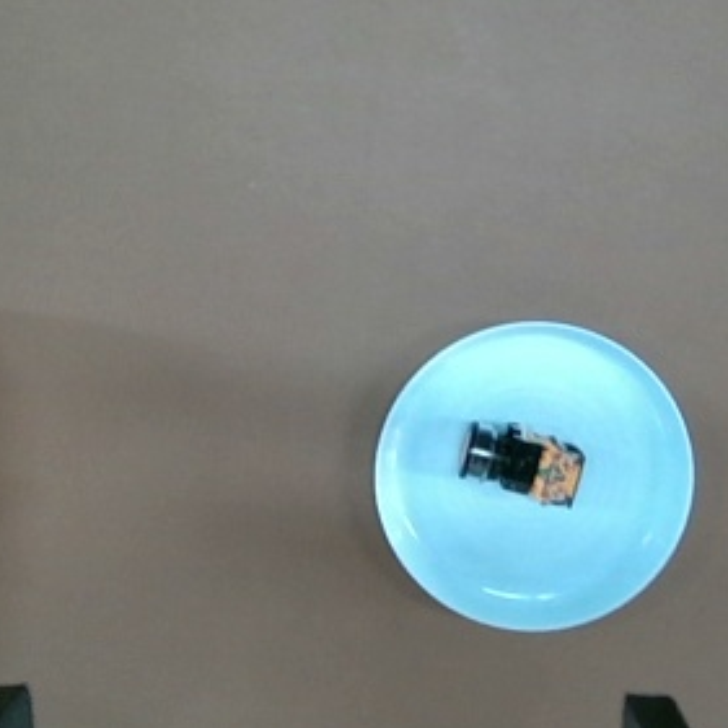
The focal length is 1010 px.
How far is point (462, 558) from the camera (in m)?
0.603
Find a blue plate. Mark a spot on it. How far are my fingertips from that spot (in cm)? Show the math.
Where the fingertips would meet: pixel (336, 718), depth ≈ 16.4 cm
Blue plate: pixel (514, 563), depth ≈ 60.5 cm
Forward = object depth - fingertip depth = 60.5 - 16.4 = 44.1 cm
Right of the fingertips ≈ 7.8 cm
Down from the fingertips ≈ 6.7 cm
Total distance = sqrt(forward^2 + right^2 + down^2) = sqrt(44.1^2 + 7.8^2 + 6.7^2) = 45.3 cm
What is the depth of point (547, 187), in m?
0.583
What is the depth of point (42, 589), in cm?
62.3
